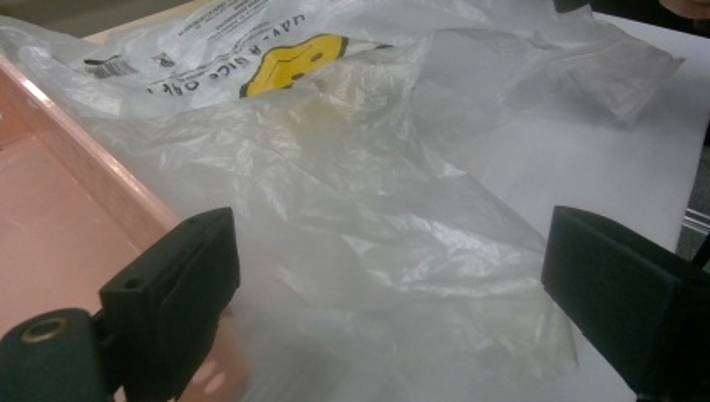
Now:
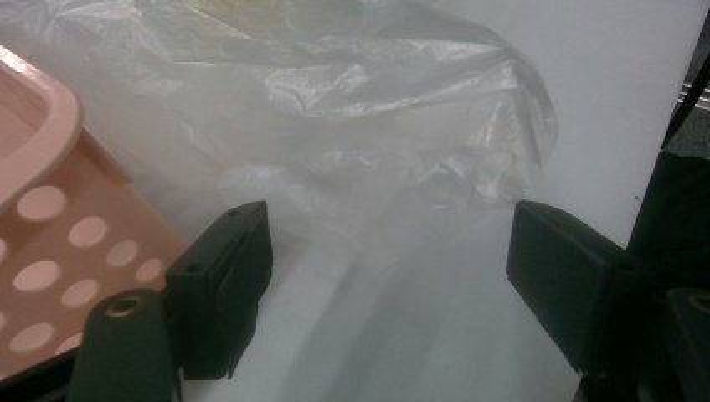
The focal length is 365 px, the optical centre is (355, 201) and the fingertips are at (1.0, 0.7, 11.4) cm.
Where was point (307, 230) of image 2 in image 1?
[352, 353]
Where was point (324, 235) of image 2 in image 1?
[366, 359]
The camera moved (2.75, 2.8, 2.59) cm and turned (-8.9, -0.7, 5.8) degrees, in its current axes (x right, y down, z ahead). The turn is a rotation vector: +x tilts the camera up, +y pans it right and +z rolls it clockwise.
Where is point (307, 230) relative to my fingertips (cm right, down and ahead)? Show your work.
In image 1: (352, 353)
Lens distortion: small
Without the rotation = (352, 353) rotated by (8.9, 0.7, -5.8) degrees = (368, 289)
Parallax in x = 368 − 307 = 61 px
Pixels from centre = 368 − 355 = 13 px
Depth = (focal length × move right − pixels from centre × move ahead) ÷ parallax = (365 × 2.75 − 13 × 2.59) ÷ 61 = (1003.75 − 33.67) ÷ 61 = 970.08 ÷ 61 = 15.9 cm
Right of the camera = (x − centre x) × depth ÷ focal length = (307 − 355) × 15.9 ÷ 365 = -2.1 cm
Down from the camera = (y − centre y) × depth ÷ focal length = (230 − 201) × 15.9 ÷ 365 = 1.3 cm
Offset = (right, down, depth) − fingertips = (-2.1, 1.3, 15.9) − (1.0, 0.7, 11.4) = (-3.1, 0.6, 4.5) cm
Between the fingers? no
